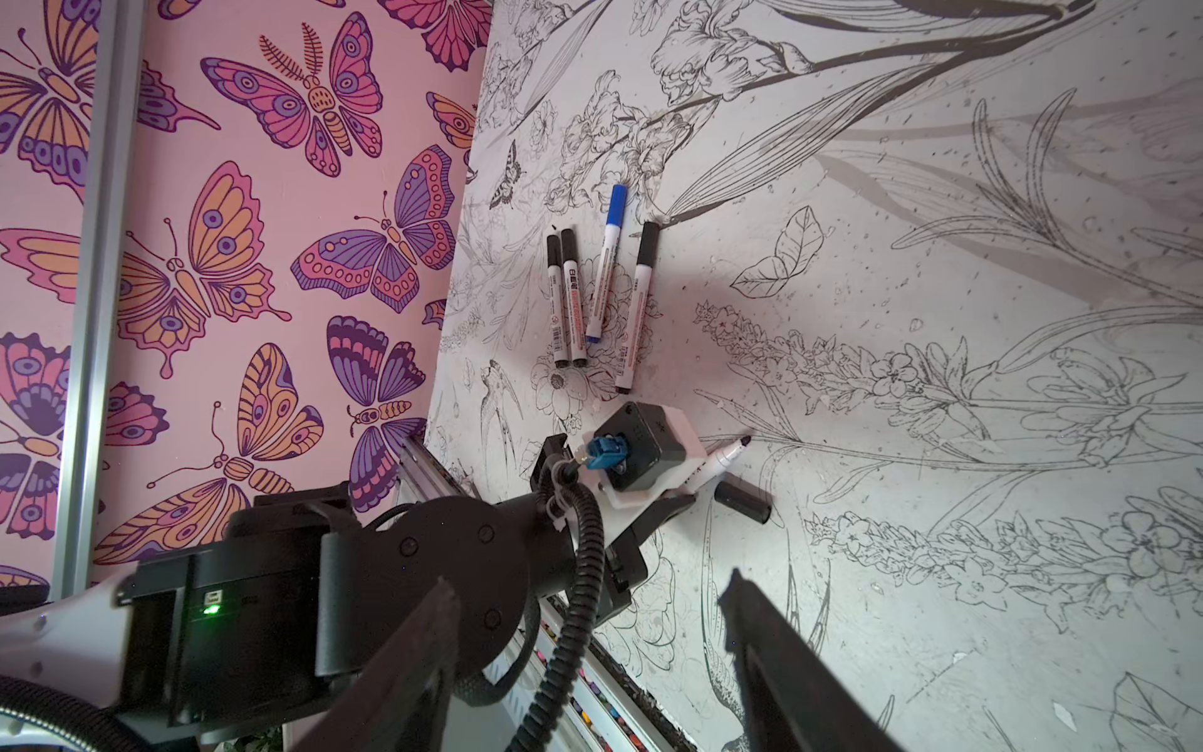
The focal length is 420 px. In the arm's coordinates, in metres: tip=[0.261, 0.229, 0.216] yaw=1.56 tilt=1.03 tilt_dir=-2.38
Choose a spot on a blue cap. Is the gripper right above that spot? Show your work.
Blue cap: at (620, 189)
Spot straight below the gripper: (873, 518)
Error right in the image ~ -0.165 m
Error up in the image ~ 0.254 m
Image right, in the arm's axes = (cos(yaw), sin(yaw)) = (cos(1.56), sin(1.56)) = (0.011, 1.000)
Image up, in the arm's axes = (-sin(yaw), cos(yaw)) = (-1.000, 0.011)
Move = error right * image right + error up * image up = -0.165 * (0.011, 1.000) + 0.254 * (-1.000, 0.011) = (-0.256, -0.162) m
Goal = tip + move = (0.261, 0.229) + (-0.256, -0.162) = (0.005, 0.067) m
Length of the move = sqrt((-0.256)**2 + (-0.162)**2) = 0.303 m
Lined up (within 0.02 m)? 0.303 >= 0.02, so no
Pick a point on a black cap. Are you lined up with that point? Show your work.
Black cap: at (649, 239)
Spot straight below the gripper: (873, 518)
Error right in the image ~ -0.134 m
Error up in the image ~ 0.198 m
Image right, in the arm's axes = (cos(yaw), sin(yaw)) = (cos(1.56), sin(1.56)) = (0.011, 1.000)
Image up, in the arm's axes = (-sin(yaw), cos(yaw)) = (-1.000, 0.011)
Move = error right * image right + error up * image up = -0.134 * (0.011, 1.000) + 0.198 * (-1.000, 0.011) = (-0.199, -0.132) m
Goal = tip + move = (0.261, 0.229) + (-0.199, -0.132) = (0.062, 0.097) m
Length of the move = sqrt((-0.199)**2 + (-0.132)**2) = 0.239 m
Lined up (within 0.02 m)? 0.239 >= 0.02, so no
